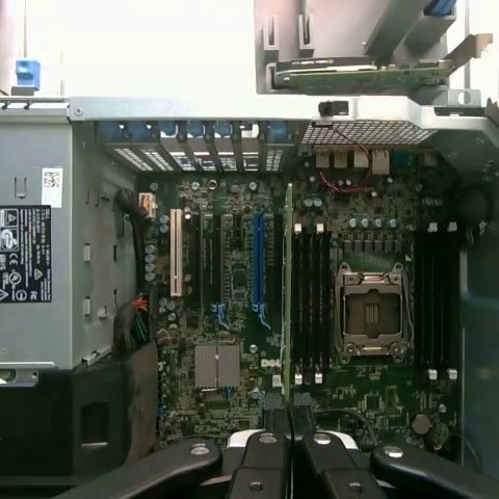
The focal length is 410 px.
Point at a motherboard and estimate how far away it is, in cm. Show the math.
Pixel: (313, 300)
Endpoints: (150, 301), (455, 298)
Size in the image = √((455 - 150)² + (301 - 298)²) = 305 px
Physical size ≈ 30.9 cm
Depth = focal length · physical size / size in the image = 410 · 30.9 / 305 = 41.5 cm
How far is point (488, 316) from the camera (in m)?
0.371
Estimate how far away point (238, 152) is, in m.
0.339
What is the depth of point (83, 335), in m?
0.288
